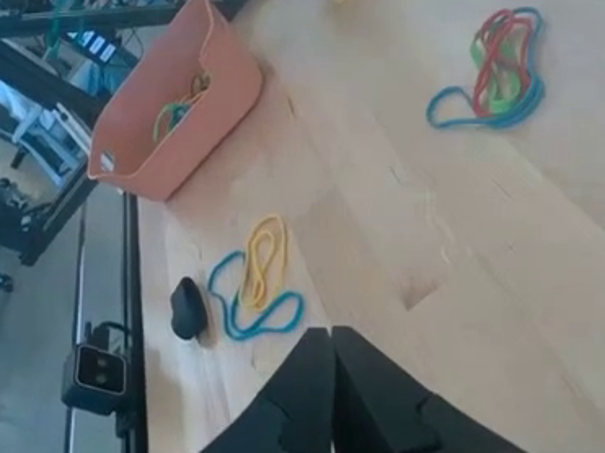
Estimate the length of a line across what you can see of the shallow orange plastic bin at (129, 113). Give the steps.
Physical span ≈ 18.9 cm
Opposite edges: (111, 183), (236, 35)
Span in the image = √((236 − 111)² + (183 − 35)²) = 194 px
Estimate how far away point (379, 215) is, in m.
0.330
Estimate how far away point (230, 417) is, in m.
0.351
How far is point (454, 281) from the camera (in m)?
0.270
